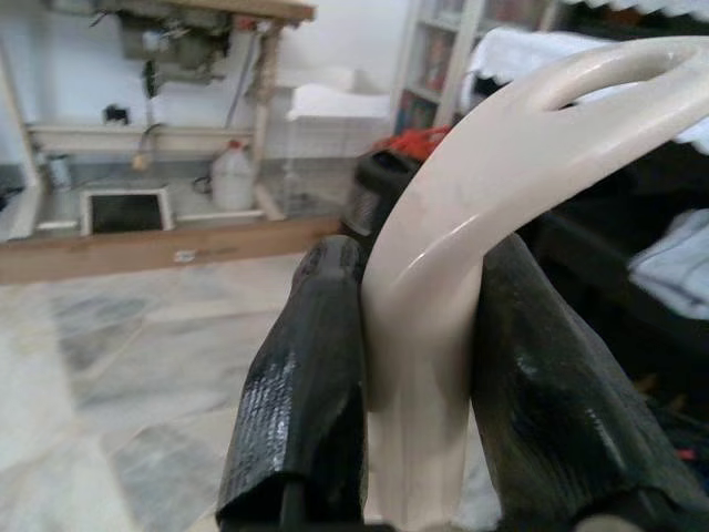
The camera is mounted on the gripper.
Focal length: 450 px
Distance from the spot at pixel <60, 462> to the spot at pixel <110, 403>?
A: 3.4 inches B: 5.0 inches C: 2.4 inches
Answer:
B
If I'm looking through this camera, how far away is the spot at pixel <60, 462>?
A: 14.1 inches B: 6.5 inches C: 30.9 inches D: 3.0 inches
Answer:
C
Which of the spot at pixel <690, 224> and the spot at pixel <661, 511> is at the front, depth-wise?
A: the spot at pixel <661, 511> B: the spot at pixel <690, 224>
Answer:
A
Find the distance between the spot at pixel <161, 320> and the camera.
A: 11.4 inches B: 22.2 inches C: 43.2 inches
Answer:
C
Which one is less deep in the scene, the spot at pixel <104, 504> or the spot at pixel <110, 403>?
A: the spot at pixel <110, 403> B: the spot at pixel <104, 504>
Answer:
B
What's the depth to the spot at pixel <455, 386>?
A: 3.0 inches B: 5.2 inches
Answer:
A
